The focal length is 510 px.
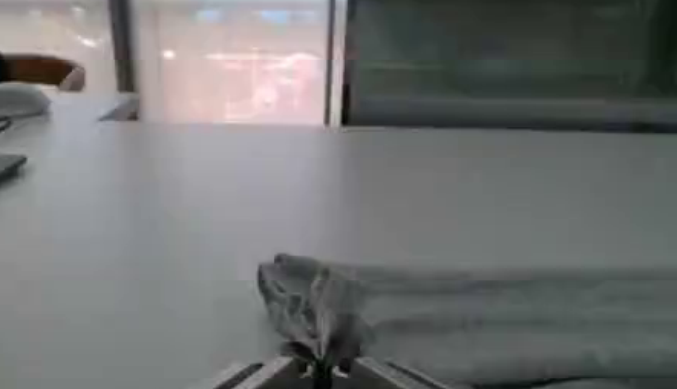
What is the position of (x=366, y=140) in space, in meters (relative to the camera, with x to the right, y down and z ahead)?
(0.031, -0.061, 0.586)

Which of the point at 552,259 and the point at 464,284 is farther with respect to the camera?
the point at 552,259

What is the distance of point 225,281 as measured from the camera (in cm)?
27.9

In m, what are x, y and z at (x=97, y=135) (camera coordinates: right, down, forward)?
(-0.278, -0.068, 0.561)

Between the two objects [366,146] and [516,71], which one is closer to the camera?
[366,146]

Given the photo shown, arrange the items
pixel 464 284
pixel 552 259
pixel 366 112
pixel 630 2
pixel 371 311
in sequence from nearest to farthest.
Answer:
1. pixel 371 311
2. pixel 464 284
3. pixel 552 259
4. pixel 366 112
5. pixel 630 2

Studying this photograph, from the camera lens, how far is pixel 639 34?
1.550 m

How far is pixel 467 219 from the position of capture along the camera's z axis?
384mm

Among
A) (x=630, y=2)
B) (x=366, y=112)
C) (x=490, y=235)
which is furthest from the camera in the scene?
(x=630, y=2)

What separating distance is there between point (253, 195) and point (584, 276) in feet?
0.781

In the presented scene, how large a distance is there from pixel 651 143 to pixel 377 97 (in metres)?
0.639

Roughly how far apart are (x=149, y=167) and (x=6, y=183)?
120mm

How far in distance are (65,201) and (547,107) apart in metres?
1.086

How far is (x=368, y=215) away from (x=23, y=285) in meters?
0.231

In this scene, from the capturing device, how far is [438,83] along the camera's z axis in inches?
53.56

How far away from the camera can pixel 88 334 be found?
22.4 cm

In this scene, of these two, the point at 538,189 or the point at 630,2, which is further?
the point at 630,2

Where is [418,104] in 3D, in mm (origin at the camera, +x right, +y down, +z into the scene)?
(177, -199, 1175)

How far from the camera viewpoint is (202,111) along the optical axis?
1.768m

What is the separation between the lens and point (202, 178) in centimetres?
43.9

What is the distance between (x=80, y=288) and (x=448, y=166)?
35.7 centimetres

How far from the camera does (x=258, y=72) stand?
1725 mm

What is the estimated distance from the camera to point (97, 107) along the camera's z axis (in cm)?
69.1
